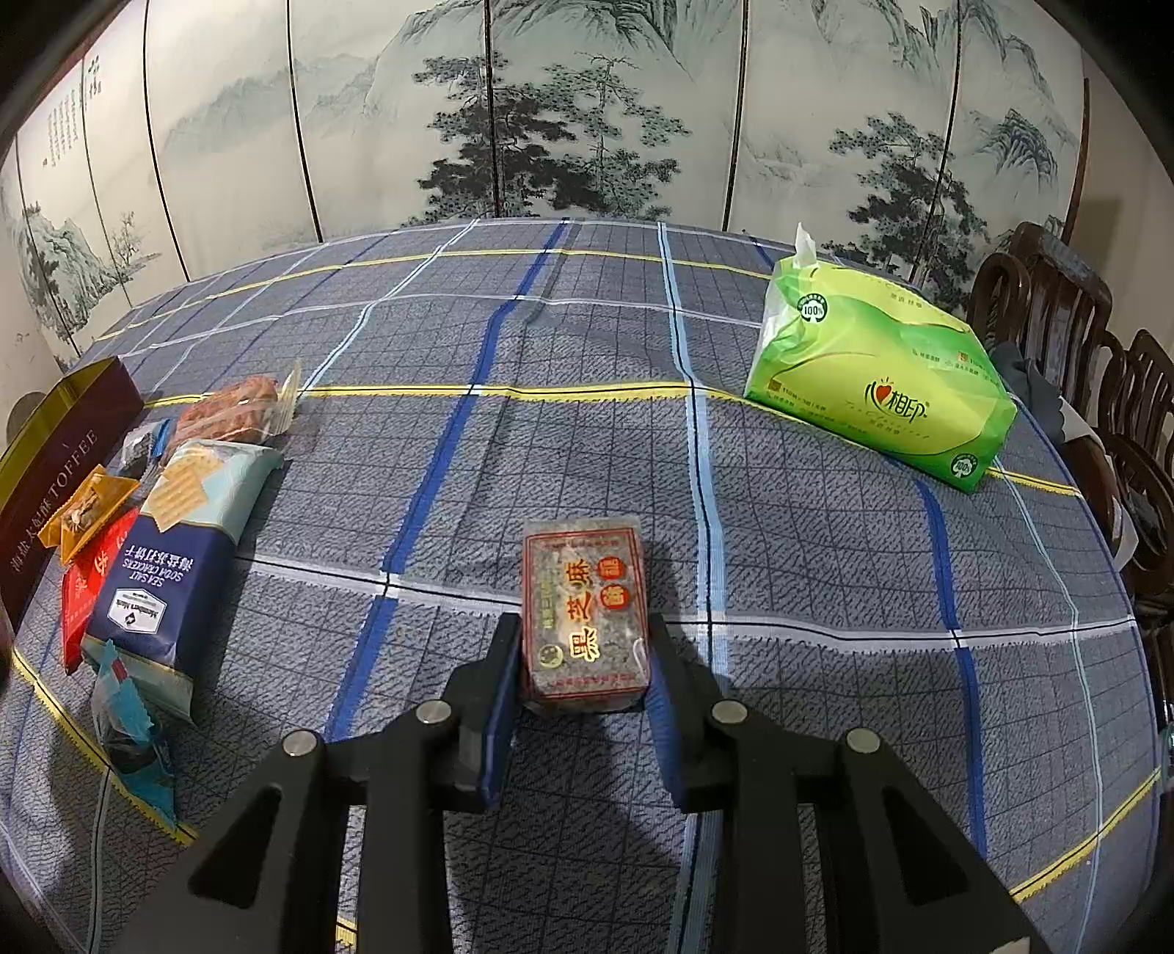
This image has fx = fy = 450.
Estimate where the red packet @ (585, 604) is relative to the camera in 3D, returning x, y, z in millimetres with axes x right, y down, z forward.
(2, 24, 110)

Where in 3D space is the green tissue pack, relative to the camera? Use the camera axes x right, y down, z forward and give the answer in millimetres.
(117, -65, 159)

